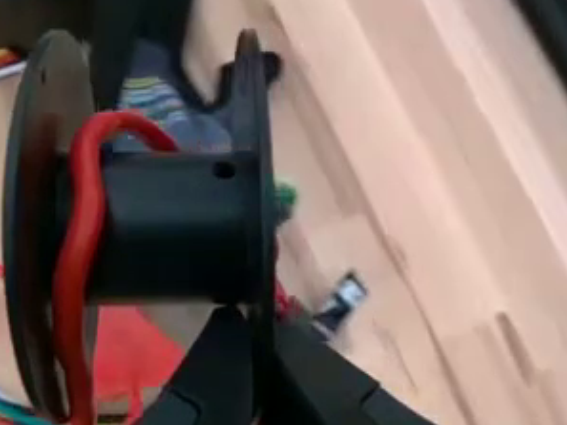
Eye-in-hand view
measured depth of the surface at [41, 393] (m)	0.098
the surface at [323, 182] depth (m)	0.374
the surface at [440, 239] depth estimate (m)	0.376
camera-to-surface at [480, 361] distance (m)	0.362
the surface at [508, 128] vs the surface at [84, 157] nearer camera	surface at [84, 157]
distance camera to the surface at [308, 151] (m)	0.378
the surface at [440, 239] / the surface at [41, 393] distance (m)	0.307
